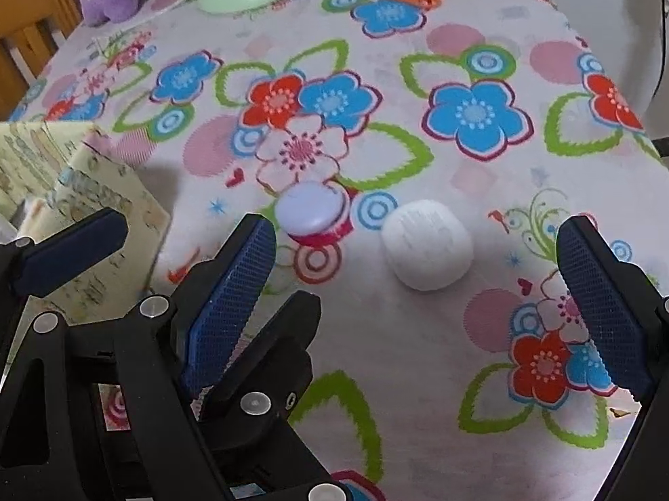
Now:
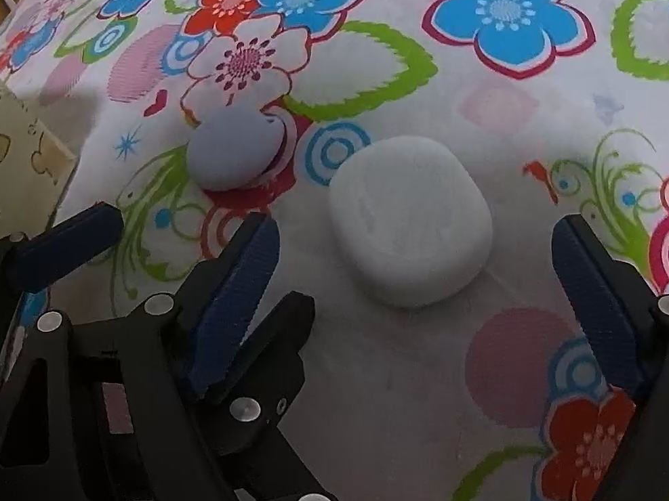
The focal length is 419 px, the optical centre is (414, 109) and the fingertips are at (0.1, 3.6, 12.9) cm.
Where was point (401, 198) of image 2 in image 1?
[424, 233]
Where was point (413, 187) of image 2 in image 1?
[430, 227]
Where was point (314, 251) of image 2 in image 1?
[373, 265]
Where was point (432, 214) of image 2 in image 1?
[442, 240]
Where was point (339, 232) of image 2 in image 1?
[389, 254]
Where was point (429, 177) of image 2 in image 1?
[437, 222]
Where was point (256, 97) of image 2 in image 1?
[316, 175]
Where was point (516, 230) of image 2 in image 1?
[485, 248]
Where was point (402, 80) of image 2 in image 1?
[412, 164]
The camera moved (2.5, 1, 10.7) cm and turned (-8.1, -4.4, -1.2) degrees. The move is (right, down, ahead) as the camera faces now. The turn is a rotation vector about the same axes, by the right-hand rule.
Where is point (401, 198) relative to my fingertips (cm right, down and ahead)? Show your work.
Match in image 1: (424, 233)
Lens distortion: small
With the camera's turn undone = (424, 233) rotated by (8.1, 4.4, 1.2) degrees = (454, 172)
Disparity in x = 454 - 401 = 53 px
Pixels from centre = 454 - 414 = 40 px
Depth = (focal length * move right - pixels from centre * move ahead) / disparity = (419 * 2.5 - 40 * 10.7) / 53 = (1047.5 - 428) / 53 = 619.5 / 53 = 11.7 cm
Right of the camera = (x - centre x) * depth / focal length = (401 - 414) * 11.7 / 419 = -0.4 cm
Down from the camera = (y - centre y) * depth / focal length = (198 - 109) * 11.7 / 419 = 2.5 cm
From the fingertips = (right, down, depth) - fingertips = (-0.4, 2.5, 11.7) - (0.1, 3.6, 12.9) = (-0.5, -1.1, -1.2) cm
Is that point where the fingertips would close? maybe
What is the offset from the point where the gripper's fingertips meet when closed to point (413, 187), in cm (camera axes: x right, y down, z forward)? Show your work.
Match in image 1: (430, 227)
Lens distortion: small
With the camera's turn undone = (430, 227) rotated by (8.1, 4.4, 1.2) degrees = (460, 166)
Disparity in x = 460 - 413 = 47 px
Pixels from centre = 460 - 414 = 46 px
Depth = (focal length * move right - pixels from centre * move ahead) / disparity = (419 * 2.5 - 46 * 10.7) / 47 = (1047.5 - 492.2) / 47 = 555.3 / 47 = 11.8 cm
Right of the camera = (x - centre x) * depth / focal length = (413 - 414) * 11.8 / 419 = 0.0 cm
Down from the camera = (y - centre y) * depth / focal length = (187 - 109) * 11.8 / 419 = 2.2 cm
From the fingertips = (right, down, depth) - fingertips = (0.0, 2.2, 11.8) - (0.1, 3.6, 12.9) = (-0.1, -1.4, -1.1) cm
Is that point where the fingertips would close? maybe
